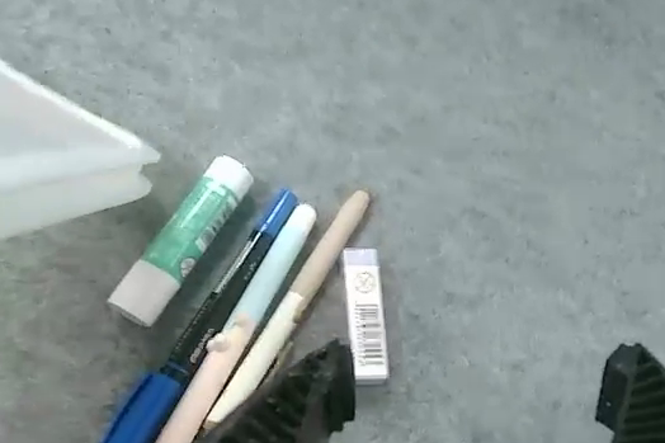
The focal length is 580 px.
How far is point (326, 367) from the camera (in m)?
0.122
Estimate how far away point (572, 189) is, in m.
0.317
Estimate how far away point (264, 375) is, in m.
0.245
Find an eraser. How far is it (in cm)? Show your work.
Pixel: (364, 316)
Edge pixels: (359, 248), (371, 383)
Size in the image = √((371 − 359)² + (383 − 248)²) = 136 px
Actual size ≈ 6.1 cm
Distance = focal length × actual size ÷ size in the image = 580 × 6.1 ÷ 136 = 26.0 cm
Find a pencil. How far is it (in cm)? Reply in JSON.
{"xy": [317, 269], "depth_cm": 26.1}
